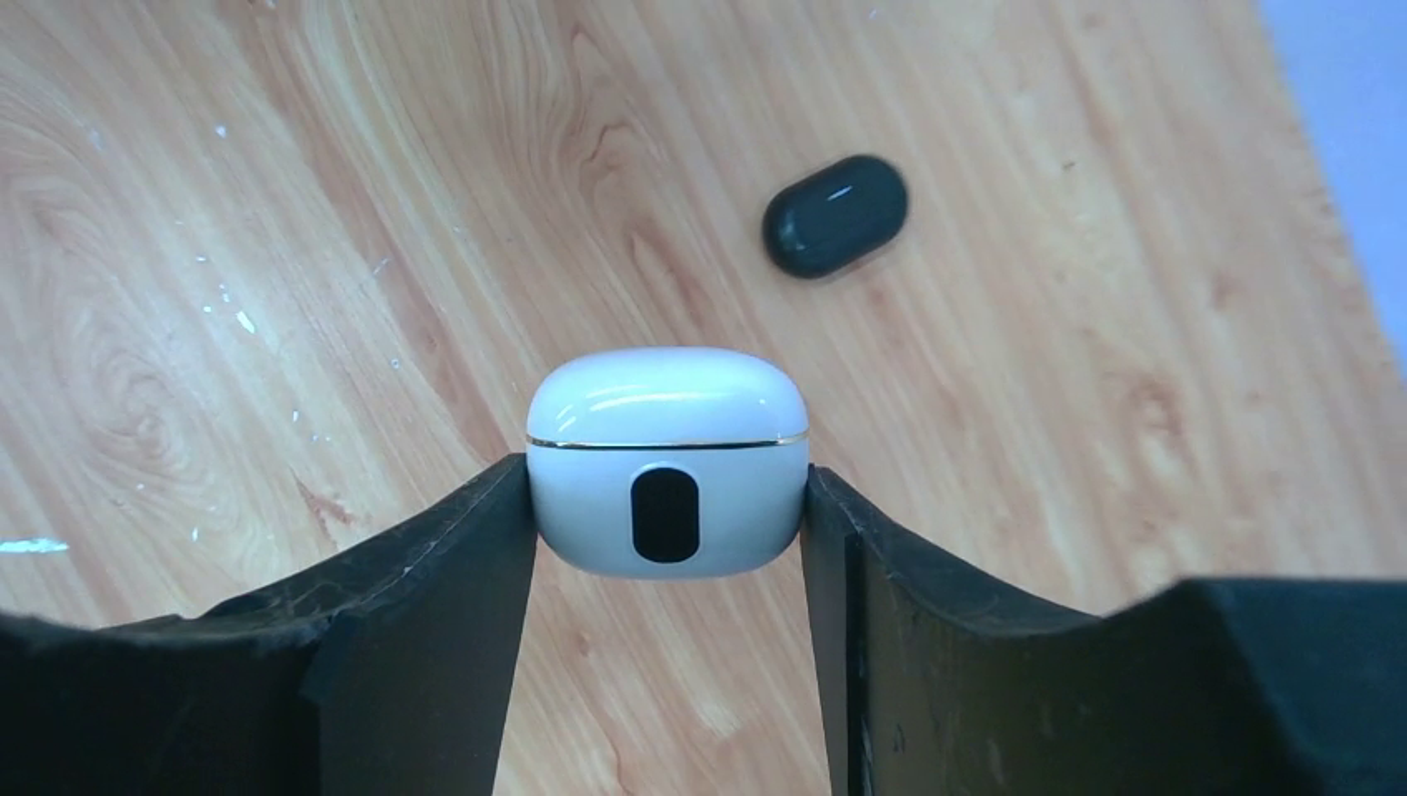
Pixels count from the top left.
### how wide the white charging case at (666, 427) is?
2.0 inches

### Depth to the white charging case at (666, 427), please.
4.9 inches

